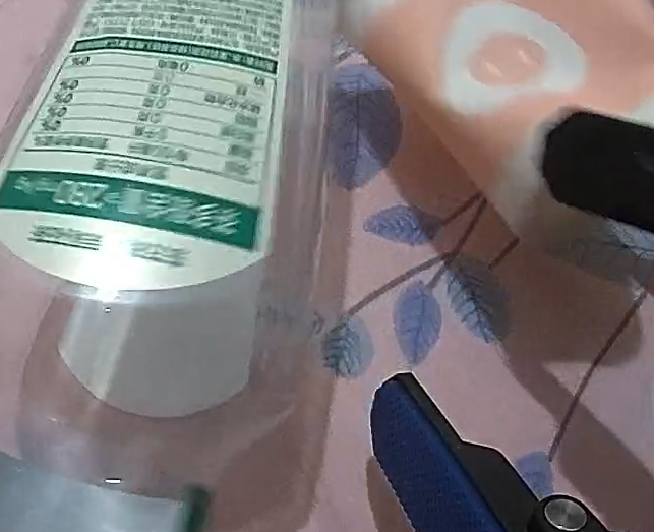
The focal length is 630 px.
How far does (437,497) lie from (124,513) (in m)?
0.049

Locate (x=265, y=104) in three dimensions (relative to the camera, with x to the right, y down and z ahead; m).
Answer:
(-0.010, -0.027, 0.101)

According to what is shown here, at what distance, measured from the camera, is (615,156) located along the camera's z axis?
0.104m

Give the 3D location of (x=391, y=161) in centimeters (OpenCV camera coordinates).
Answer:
(2.0, -3.1, 18.6)

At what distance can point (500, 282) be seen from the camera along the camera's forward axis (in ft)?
0.563

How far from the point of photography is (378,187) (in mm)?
179

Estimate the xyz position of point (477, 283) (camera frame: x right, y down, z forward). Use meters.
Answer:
(0.042, 0.005, 0.170)

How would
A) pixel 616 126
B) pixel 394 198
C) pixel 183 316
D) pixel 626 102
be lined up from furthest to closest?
pixel 394 198 > pixel 626 102 > pixel 616 126 > pixel 183 316

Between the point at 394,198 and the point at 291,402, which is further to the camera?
the point at 394,198

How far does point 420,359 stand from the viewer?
0.154 m

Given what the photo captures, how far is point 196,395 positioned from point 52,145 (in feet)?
0.144

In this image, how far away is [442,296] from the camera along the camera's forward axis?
16.5 centimetres

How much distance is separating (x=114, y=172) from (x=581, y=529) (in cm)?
8.6

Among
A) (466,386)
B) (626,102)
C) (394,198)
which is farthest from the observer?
(394,198)

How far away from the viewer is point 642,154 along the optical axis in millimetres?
99

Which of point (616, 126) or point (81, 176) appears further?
point (616, 126)

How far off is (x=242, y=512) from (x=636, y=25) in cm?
14.2

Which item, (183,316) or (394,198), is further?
(394,198)

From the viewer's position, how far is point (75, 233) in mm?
81

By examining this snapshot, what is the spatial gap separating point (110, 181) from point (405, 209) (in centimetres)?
10.7

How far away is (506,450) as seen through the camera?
14.6 cm

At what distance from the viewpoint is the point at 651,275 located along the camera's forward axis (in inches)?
7.34

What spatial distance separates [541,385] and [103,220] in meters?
0.123
